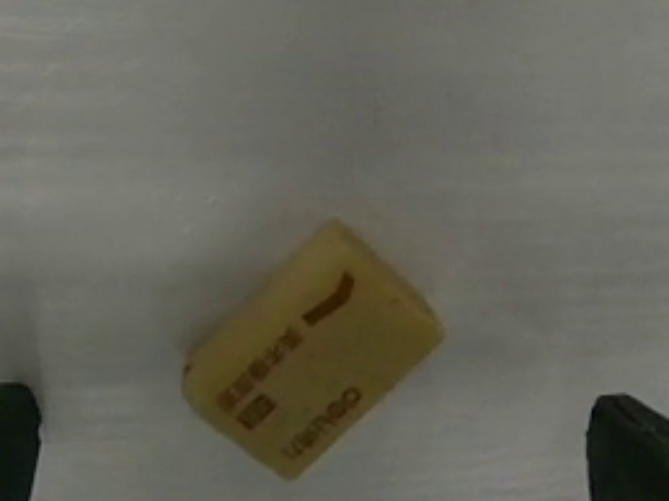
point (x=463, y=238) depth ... 14.8 centimeters
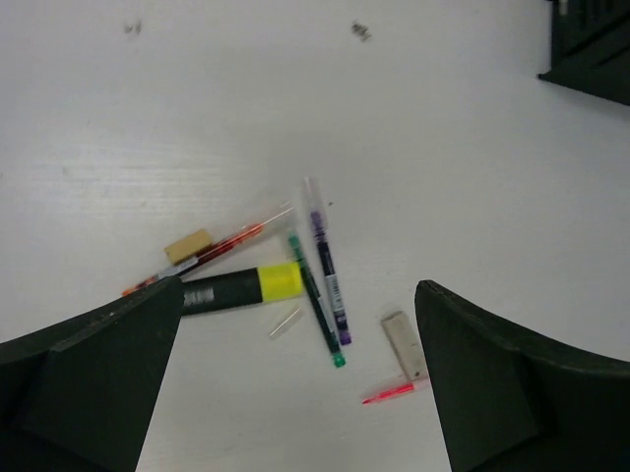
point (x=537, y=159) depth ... 39.2 centimeters
